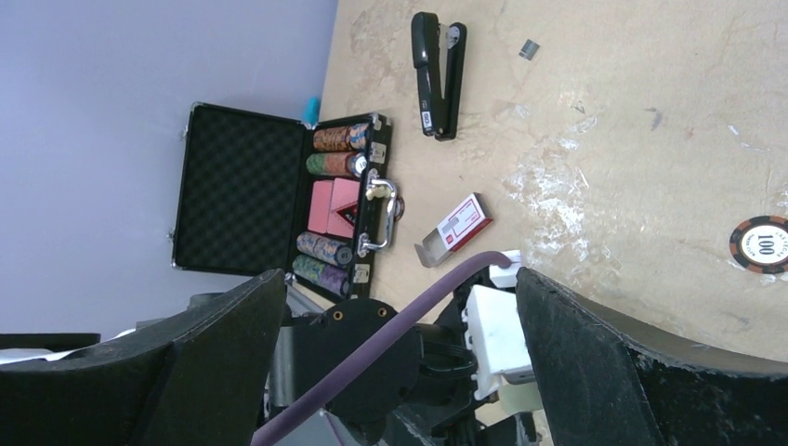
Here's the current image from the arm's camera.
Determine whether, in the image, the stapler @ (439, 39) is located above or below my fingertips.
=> Above
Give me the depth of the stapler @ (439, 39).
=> Roughly 504 mm
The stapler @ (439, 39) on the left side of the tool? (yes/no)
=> No
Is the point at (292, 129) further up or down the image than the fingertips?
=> Up
